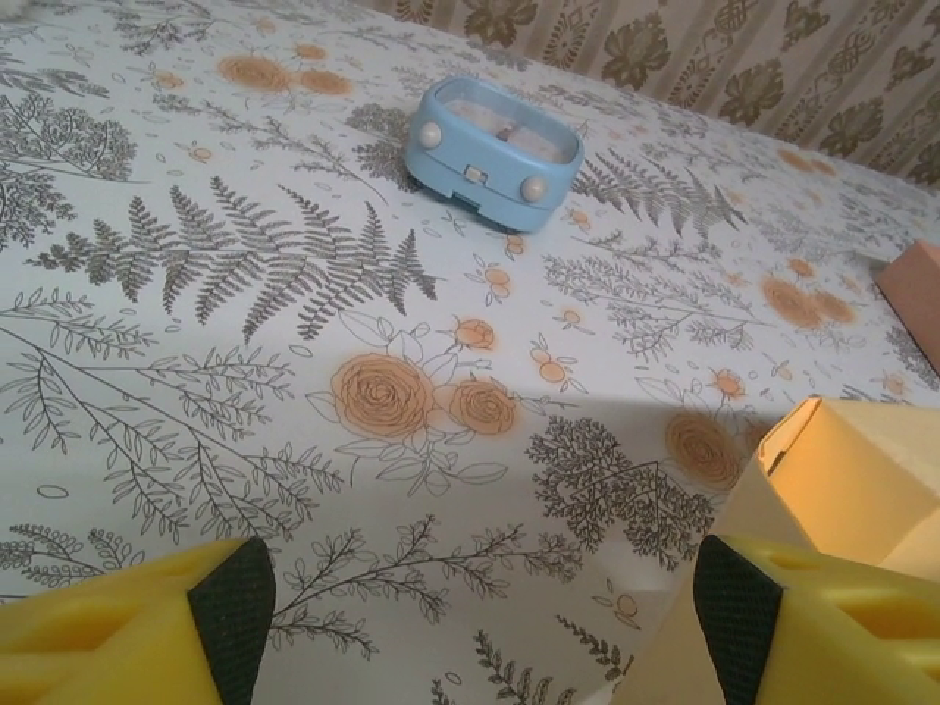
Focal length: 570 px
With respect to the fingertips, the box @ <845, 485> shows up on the right side of the frame.
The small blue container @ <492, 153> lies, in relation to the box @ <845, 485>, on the left side of it in the image.
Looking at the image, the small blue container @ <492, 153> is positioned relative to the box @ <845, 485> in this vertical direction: up.
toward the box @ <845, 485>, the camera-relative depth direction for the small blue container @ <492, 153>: closer
